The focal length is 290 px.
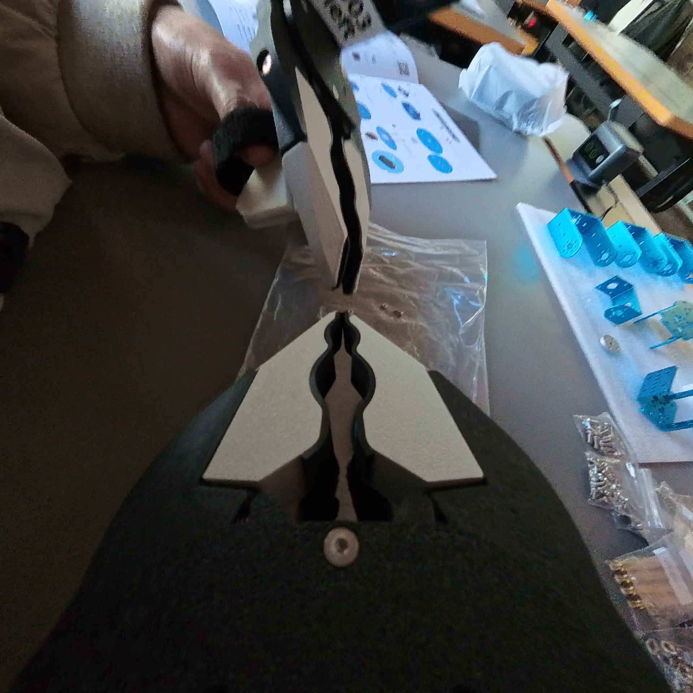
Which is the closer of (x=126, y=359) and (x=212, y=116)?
(x=126, y=359)

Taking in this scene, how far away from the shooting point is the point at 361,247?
0.528 ft

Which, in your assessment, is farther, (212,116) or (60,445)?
(212,116)

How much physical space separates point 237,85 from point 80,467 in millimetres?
208

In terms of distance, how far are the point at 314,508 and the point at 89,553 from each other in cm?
9.8

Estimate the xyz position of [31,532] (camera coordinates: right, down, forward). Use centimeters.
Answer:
(-13.2, 7.8, 12.2)

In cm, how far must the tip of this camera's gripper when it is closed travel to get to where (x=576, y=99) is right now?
271.5

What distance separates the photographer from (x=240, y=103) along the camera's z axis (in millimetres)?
150

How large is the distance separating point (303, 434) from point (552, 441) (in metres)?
0.232

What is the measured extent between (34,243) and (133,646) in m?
0.233

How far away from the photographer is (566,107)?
198.3 centimetres

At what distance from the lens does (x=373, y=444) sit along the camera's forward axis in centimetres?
7.2

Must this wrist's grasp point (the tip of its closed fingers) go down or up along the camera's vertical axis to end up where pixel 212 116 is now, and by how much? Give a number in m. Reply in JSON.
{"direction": "up", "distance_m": 0.131}

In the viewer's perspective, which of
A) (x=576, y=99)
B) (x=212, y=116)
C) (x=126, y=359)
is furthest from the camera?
(x=576, y=99)

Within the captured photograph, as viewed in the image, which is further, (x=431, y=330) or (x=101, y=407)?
(x=431, y=330)

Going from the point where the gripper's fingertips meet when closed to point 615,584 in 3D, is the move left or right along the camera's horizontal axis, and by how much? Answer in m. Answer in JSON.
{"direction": "right", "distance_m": 0.174}

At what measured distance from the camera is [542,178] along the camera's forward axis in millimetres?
441

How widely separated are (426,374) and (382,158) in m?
0.328

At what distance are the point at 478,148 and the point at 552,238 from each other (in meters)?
0.177

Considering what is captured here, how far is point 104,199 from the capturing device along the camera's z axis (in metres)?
0.203

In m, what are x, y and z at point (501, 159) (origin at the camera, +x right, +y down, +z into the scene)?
(0.229, -0.275, 0.428)

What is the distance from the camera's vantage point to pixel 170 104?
0.617 feet

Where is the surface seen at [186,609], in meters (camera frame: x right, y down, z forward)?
(-0.024, 0.039, 0.043)

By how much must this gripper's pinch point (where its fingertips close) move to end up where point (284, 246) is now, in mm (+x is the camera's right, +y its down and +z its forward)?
(-49, -65, 80)

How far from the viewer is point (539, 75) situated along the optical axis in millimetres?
458

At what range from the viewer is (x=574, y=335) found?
291 mm

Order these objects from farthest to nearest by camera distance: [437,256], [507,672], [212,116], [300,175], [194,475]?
[437,256] → [212,116] → [300,175] → [194,475] → [507,672]
